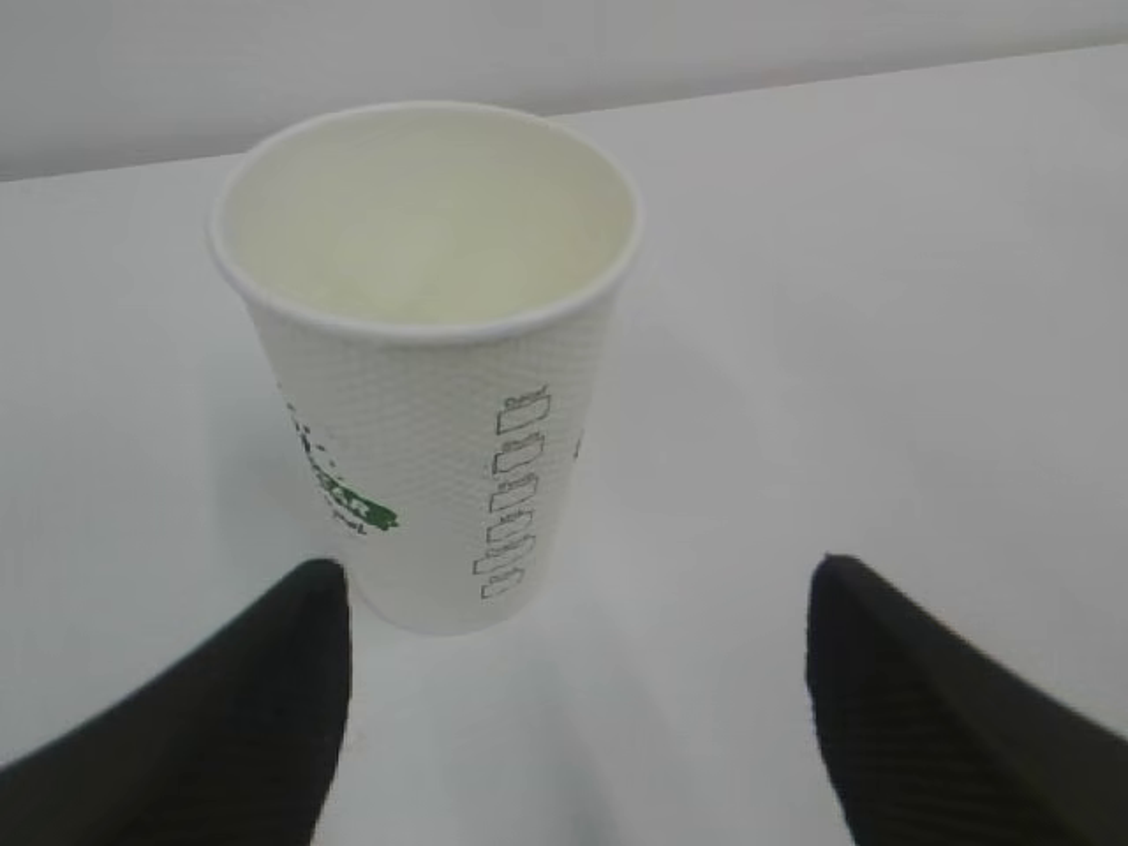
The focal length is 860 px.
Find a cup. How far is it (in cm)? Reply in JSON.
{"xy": [430, 353], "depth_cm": 14.7}
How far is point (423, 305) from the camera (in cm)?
23.5
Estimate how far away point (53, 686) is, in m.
0.218
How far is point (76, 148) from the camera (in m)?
0.411
